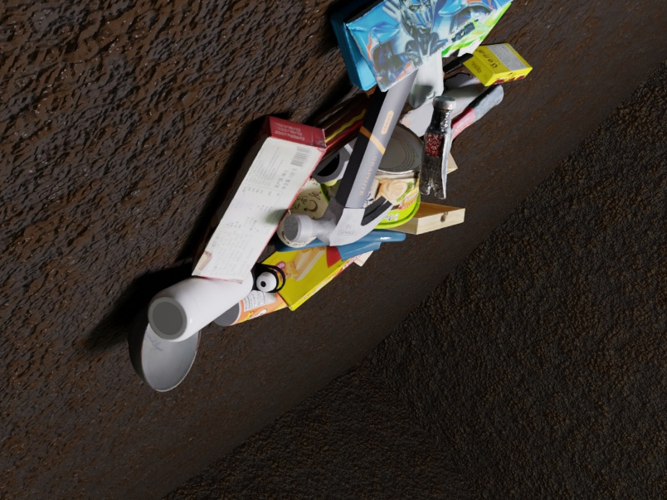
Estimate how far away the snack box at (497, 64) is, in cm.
117.4
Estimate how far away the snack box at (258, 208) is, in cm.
93.5
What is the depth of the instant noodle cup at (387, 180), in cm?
105.1
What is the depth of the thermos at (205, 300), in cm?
104.9
